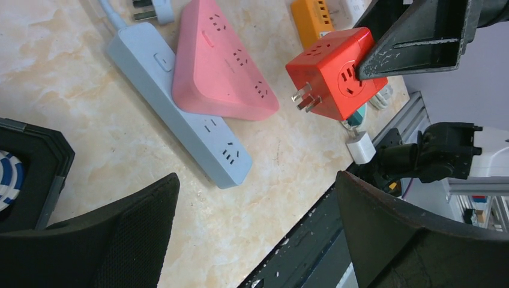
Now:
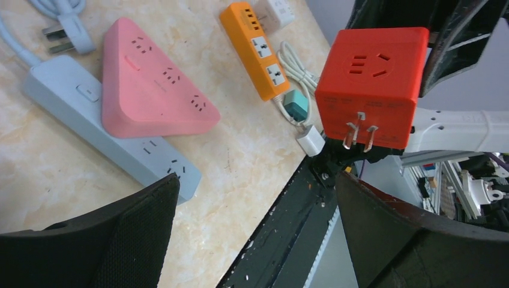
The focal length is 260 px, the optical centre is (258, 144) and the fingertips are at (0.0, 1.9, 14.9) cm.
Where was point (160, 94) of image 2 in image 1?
[229, 74]
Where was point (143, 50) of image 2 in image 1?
[218, 28]
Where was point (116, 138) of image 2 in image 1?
[182, 110]
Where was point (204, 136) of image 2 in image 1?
[259, 124]
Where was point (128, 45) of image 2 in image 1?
[206, 20]
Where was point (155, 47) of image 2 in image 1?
[228, 27]
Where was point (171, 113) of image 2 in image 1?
[237, 95]
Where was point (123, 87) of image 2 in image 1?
[198, 61]
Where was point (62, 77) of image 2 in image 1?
[143, 43]
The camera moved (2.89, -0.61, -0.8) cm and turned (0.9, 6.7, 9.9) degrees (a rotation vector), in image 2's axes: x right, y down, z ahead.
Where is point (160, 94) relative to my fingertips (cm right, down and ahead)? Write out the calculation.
Same point in image 1: (229, 74)
Lens distortion: small
With the camera's turn undone = (229, 74) rotated by (-0.9, -6.7, -9.9) degrees = (186, 86)
Parallax in x = 186 − 160 = 26 px
Pixels from centre = 186 − 258 = -72 px
Depth = (focal length × move right − pixels from centre × move ahead) / parallax = (260 × 2.89 − (-72) × (-0.8)) / 26 = (751.4 − 57.6) / 26 = 693.8 / 26 = 26.7 cm
Right of the camera = (x − centre x) × depth / focal length = (160 − 258) × 26.7 / 260 = -10.1 cm
Down from the camera = (y − centre y) × depth / focal length = (94 − 144) × 26.7 / 260 = -5.1 cm
Offset = (right, down, depth) − fingertips = (-10.1, -5.1, 26.7) − (0.0, 1.9, 14.9) = (-10.1, -7.0, 11.8) cm
Between the fingers? no
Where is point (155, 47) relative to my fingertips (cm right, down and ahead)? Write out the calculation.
Same point in image 1: (228, 27)
Lens distortion: small, but there's too little parallax to triangulate reliably
Estimated depth ≈ 28.9 cm
Right of the camera ≈ -11.6 cm
Down from the camera ≈ -10.8 cm
Offset = (right, down, depth) − fingertips = (-11.6, -10.8, 28.9) − (0.0, 1.9, 14.9) = (-11.6, -12.7, 14.0) cm
Between the fingers? no
